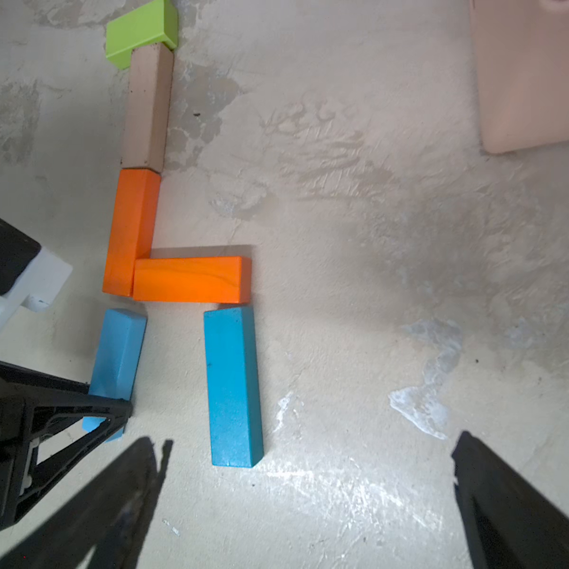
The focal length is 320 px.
Query: How far do the fingertips need to slide left or right to match up with the orange block located at (138,182)?
Result: 12.8cm left.
Query: How far do the fingertips need to slide left or right to match up with the tan block located at (151,58)?
Result: 12.2cm left.
Query: How far do the fingertips need to slide left or right to match up with the lime-green block located at (148,24)?
Result: 12.6cm left.
Query: distance camera the lime-green block located at (148,24)
Result: About 25.1cm.
